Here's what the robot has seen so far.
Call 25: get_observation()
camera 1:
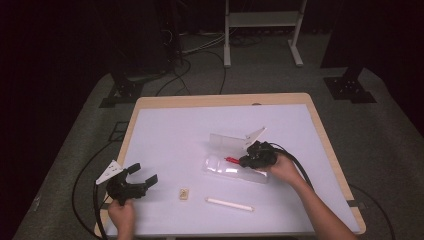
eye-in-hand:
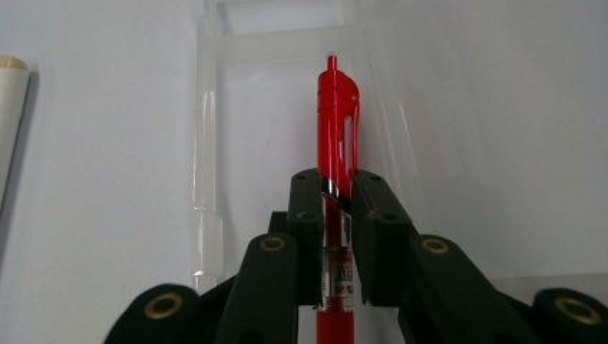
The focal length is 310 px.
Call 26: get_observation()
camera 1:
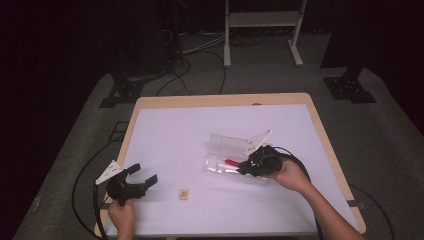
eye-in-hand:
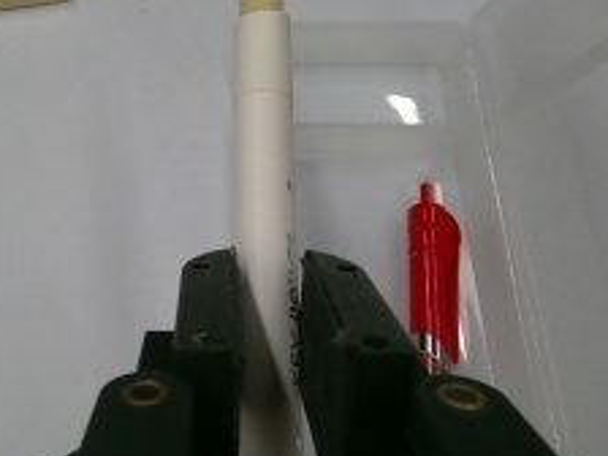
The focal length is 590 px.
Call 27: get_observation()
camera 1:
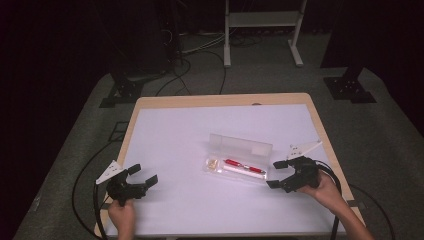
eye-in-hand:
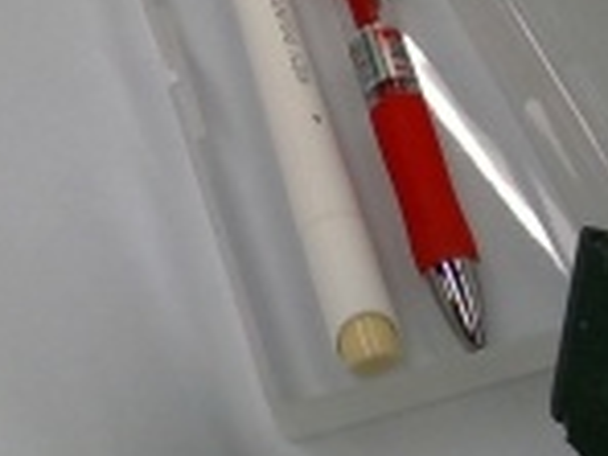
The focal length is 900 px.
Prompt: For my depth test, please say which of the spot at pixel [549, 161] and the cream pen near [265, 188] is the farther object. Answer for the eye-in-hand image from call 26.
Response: spot at pixel [549, 161]

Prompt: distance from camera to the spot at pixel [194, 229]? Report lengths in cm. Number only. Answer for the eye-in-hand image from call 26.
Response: 19.4

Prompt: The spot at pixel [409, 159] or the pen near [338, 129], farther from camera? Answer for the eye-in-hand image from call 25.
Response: spot at pixel [409, 159]

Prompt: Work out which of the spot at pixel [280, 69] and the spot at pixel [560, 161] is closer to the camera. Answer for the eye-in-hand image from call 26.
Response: spot at pixel [280, 69]

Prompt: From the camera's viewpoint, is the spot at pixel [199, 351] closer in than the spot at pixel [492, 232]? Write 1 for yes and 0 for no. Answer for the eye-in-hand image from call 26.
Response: 1

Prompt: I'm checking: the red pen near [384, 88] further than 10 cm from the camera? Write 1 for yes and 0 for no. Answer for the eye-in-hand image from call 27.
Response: 1

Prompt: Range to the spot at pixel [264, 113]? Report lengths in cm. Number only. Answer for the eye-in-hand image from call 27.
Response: 19.2

